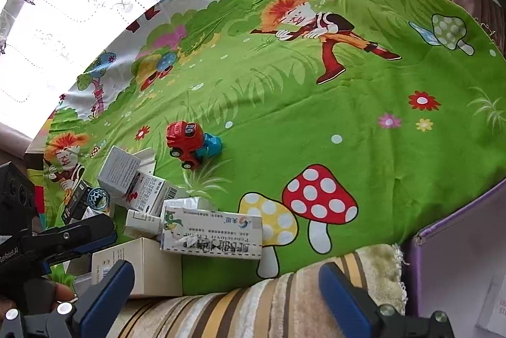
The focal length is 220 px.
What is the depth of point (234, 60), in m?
0.300
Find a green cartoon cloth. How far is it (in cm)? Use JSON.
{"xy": [357, 101], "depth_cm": 17.2}
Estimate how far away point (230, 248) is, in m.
0.154
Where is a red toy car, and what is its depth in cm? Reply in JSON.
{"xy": [184, 137], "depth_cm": 20.9}
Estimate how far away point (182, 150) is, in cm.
21.7
